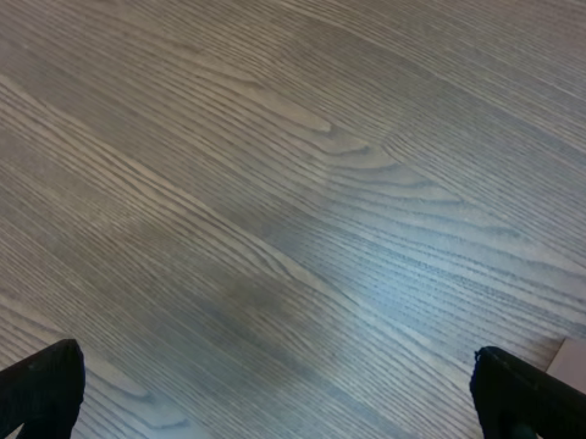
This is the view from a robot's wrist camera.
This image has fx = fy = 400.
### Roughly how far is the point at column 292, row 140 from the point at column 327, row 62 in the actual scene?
83mm.

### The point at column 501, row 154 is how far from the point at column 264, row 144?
210mm.

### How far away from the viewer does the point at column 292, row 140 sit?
361mm.

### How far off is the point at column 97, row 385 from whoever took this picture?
335mm.

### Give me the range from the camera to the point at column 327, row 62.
371mm.

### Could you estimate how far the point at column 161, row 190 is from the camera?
358mm.

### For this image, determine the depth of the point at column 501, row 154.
354mm.

